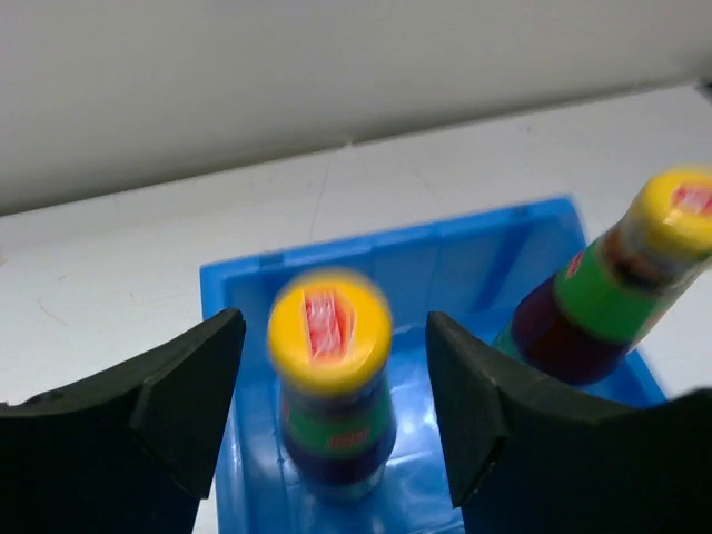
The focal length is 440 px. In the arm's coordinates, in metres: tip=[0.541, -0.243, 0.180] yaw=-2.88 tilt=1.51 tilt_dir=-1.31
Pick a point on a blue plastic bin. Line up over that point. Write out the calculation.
Blue plastic bin: at (468, 267)
Where the gripper would land: (331, 320)
Gap right in the picture ~ 0.078 m
Gap up in the picture ~ 0.082 m
Picture right, in the arm's axes = (cos(yaw), sin(yaw)) = (cos(-2.88), sin(-2.88)) = (-0.966, -0.259)
Picture up, in the arm's axes = (-sin(yaw), cos(yaw)) = (0.259, -0.966)
Move = gap right * picture right + gap up * picture up = 0.078 * (-0.966, -0.259) + 0.082 * (0.259, -0.966) = (-0.054, -0.099) m
Goal = tip + move = (0.541, -0.243) + (-0.054, -0.099) = (0.487, -0.342) m
Distance to move = sqrt((-0.054)**2 + (-0.099)**2) = 0.113 m
Lined up before moving (within 0.02 m)? 0.113 >= 0.02, so no
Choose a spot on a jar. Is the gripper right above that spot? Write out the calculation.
Jar: at (329, 328)
Where the gripper would land: (331, 320)
Gap right in the picture ~ 0.001 m
Gap up in the picture ~ -0.014 m
Picture right, in the arm's axes = (cos(yaw), sin(yaw)) = (cos(-2.88), sin(-2.88)) = (-0.966, -0.259)
Picture up, in the arm's axes = (-sin(yaw), cos(yaw)) = (0.259, -0.966)
Move = gap right * picture right + gap up * picture up = 0.001 * (-0.966, -0.259) + (-0.014) * (0.259, -0.966) = (-0.005, 0.013) m
Goal = tip + move = (0.541, -0.243) + (-0.005, 0.013) = (0.536, -0.230) m
Distance to move = sqrt((-0.005)**2 + 0.013**2) = 0.014 m
Lined up (within 0.02 m)? 0.014 < 0.02, so yes
